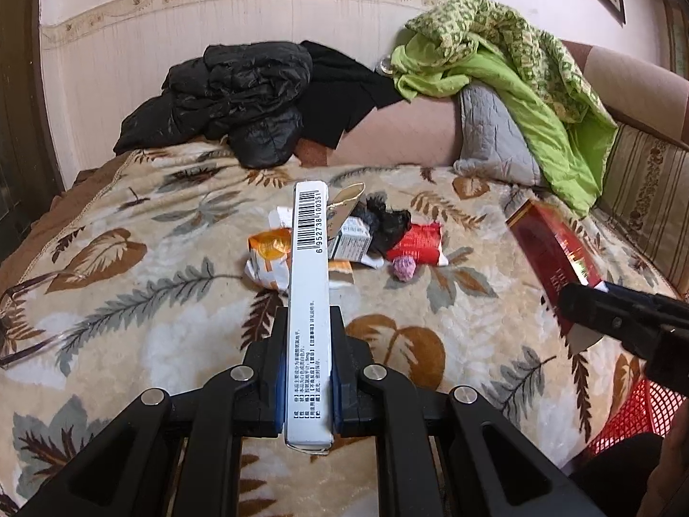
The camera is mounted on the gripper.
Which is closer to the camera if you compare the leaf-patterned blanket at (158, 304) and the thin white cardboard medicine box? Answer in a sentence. It's the thin white cardboard medicine box.
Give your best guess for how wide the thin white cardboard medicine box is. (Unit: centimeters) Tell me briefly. Approximately 1.4 centimetres.
